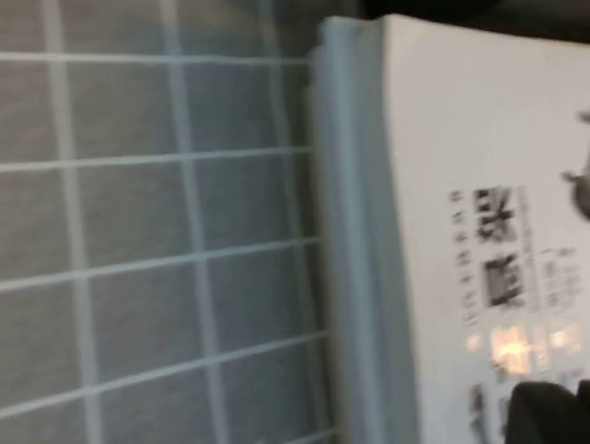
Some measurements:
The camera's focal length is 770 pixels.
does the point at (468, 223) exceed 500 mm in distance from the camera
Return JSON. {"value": false}
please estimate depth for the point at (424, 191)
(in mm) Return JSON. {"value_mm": 300}
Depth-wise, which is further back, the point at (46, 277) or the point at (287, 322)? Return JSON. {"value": "point at (287, 322)"}
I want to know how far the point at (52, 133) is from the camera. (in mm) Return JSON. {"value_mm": 284}
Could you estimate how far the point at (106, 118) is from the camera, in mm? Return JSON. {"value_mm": 296}
